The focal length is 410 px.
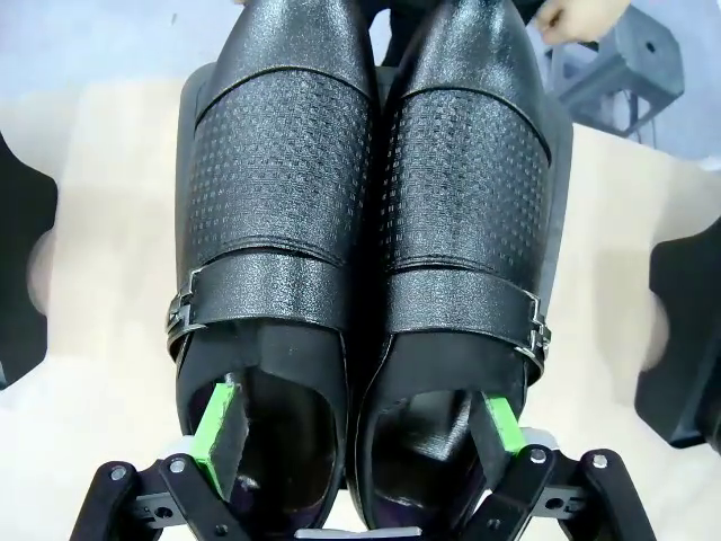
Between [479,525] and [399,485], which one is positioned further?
[399,485]

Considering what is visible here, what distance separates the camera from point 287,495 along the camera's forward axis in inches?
5.22

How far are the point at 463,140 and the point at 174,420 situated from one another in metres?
0.30

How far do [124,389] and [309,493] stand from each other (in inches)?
9.60

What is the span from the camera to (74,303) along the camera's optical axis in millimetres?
294

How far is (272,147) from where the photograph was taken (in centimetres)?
13.3

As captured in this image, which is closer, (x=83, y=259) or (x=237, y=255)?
(x=237, y=255)

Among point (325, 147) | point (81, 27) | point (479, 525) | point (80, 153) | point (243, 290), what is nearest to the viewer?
point (479, 525)

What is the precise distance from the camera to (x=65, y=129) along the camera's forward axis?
29.3 centimetres

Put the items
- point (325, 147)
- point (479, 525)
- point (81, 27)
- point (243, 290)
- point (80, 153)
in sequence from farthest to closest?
point (81, 27), point (80, 153), point (325, 147), point (243, 290), point (479, 525)

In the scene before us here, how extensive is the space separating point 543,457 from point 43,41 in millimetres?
1768

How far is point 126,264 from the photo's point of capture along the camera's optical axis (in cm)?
29.7

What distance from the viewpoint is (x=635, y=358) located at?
0.32 metres

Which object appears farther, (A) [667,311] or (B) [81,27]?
(B) [81,27]

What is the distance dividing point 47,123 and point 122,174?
11.9 centimetres

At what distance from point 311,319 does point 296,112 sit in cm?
7.3

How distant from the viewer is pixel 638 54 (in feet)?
2.41

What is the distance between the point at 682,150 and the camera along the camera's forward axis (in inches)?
44.05

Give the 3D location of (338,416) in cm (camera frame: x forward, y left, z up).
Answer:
(12.1, 0.7, -4.3)

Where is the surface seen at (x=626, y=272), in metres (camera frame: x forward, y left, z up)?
(0.321, -0.246, 0.004)

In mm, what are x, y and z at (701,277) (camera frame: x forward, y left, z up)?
(256, -286, -1)

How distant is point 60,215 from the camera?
0.29m

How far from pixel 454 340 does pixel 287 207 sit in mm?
67
